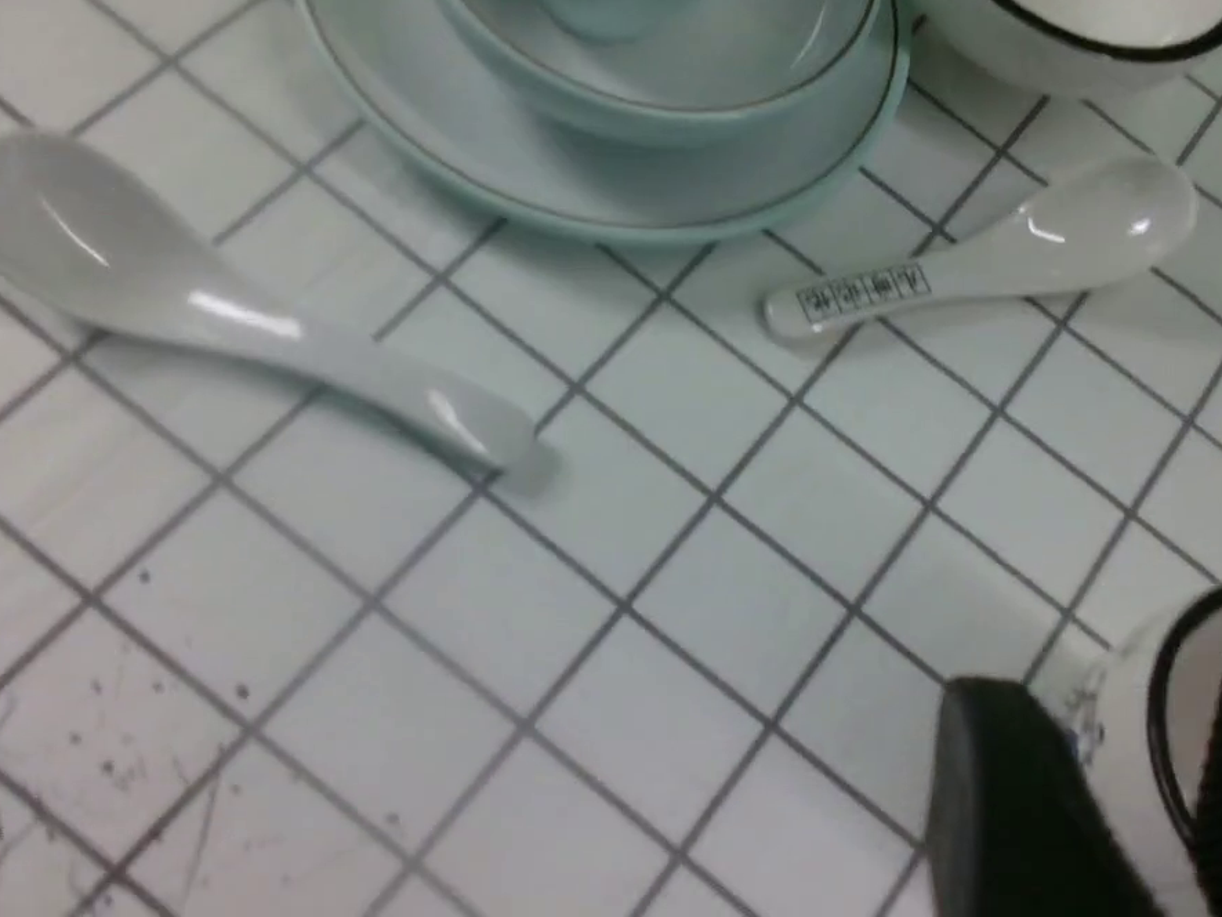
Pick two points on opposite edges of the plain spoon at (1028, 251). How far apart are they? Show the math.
Actual span ≈ 12.7 cm
Edges: (797, 339), (1195, 189)
Span in the image = √((1195 - 797)² + (339 - 189)²) = 425 px
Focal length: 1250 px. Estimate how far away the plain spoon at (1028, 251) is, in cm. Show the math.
Distance = focal length · actual span / span in the image = 1250 · 12.7 / 425 = 37.4 cm
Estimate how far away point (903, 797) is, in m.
0.314
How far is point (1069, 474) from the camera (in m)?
0.359
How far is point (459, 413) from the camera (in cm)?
32.0
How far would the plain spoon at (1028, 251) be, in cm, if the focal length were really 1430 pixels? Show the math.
Distance = focal length · actual span / span in the image = 1430 · 12.7 / 425 = 42.7 cm
